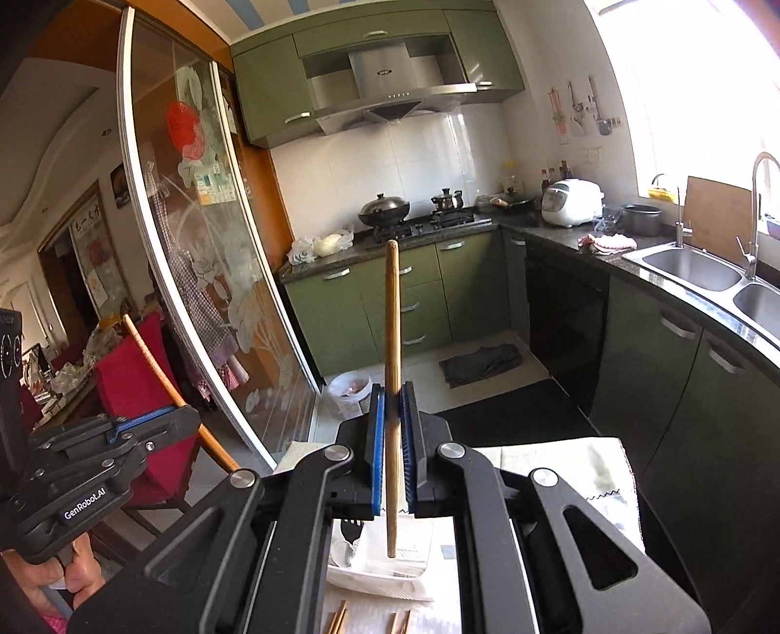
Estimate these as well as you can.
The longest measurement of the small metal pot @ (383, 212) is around 0.27 m.
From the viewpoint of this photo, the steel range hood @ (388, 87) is 1.41 m away.
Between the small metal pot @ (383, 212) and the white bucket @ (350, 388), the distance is 1.03 m.
